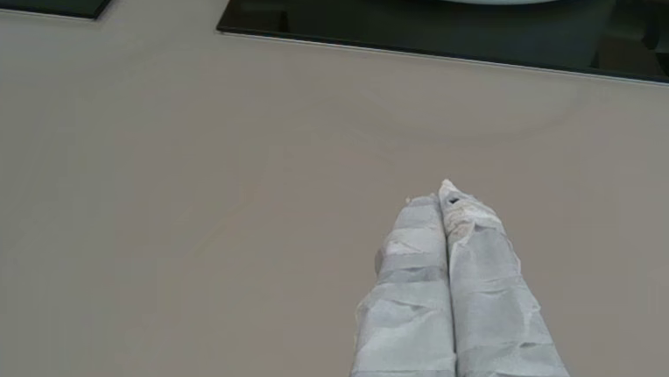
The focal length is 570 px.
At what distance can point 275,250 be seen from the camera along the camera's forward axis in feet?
0.882

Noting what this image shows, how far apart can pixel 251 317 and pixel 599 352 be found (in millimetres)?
151

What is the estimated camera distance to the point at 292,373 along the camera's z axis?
228mm

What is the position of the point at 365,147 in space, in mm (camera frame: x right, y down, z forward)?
(18, -22, 310)

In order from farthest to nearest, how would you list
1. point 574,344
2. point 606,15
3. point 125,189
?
point 606,15 > point 125,189 > point 574,344

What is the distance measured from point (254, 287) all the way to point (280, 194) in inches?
2.15

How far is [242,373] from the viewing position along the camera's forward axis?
0.229 m

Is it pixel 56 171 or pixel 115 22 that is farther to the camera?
pixel 115 22

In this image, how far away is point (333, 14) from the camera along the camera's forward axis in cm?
38.5

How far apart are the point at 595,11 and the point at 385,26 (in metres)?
0.150

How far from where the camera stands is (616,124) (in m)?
0.317

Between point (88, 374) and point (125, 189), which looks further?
point (125, 189)

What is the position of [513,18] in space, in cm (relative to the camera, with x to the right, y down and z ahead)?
(12.2, -11.5, 38.1)

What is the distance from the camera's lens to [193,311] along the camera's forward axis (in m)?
0.249

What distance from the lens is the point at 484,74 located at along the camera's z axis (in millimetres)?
346

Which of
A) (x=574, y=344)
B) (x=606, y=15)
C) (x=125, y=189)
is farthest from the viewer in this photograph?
(x=606, y=15)

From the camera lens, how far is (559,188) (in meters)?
0.287

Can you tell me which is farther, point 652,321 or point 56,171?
point 56,171

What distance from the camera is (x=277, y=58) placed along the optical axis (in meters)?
0.361

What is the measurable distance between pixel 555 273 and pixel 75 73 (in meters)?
0.296

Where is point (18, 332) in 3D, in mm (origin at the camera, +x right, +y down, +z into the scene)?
(-131, 61, 246)

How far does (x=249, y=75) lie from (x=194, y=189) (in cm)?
9.1

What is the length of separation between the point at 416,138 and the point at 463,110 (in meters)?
0.038
